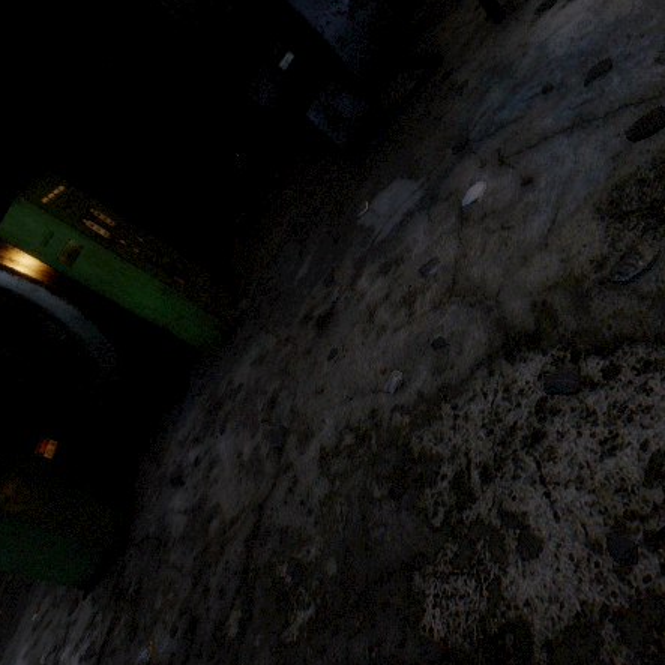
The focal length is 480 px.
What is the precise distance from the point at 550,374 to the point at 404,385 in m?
0.94

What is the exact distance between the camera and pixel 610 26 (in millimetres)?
3133

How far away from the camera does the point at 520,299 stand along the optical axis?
2456mm

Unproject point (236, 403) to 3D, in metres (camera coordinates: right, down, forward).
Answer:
(-0.91, 0.69, 4.64)

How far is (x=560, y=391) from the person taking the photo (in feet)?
6.42

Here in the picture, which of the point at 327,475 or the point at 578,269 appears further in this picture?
the point at 327,475

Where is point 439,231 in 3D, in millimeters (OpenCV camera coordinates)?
(764, -706, 3425)

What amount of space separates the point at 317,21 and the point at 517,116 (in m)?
2.29

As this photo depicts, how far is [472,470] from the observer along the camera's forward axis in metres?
2.12

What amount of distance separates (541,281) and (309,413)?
183 cm

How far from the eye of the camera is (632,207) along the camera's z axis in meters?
2.21

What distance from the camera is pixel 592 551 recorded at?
5.12ft

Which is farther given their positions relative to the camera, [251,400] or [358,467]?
[251,400]

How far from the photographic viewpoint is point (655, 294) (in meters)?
1.89

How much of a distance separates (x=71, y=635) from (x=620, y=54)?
6666 millimetres

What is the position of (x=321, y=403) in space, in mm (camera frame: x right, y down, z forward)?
(-69, 514, 3428)

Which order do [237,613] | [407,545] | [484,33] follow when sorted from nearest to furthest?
[407,545] → [237,613] → [484,33]

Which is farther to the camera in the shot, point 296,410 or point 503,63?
point 503,63

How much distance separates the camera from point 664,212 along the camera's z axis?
6.77 ft

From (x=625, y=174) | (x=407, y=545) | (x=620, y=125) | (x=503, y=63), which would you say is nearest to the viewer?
(x=407, y=545)

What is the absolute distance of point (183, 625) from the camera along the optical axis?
10.8ft

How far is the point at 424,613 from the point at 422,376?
1229 mm

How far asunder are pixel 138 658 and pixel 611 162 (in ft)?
14.6
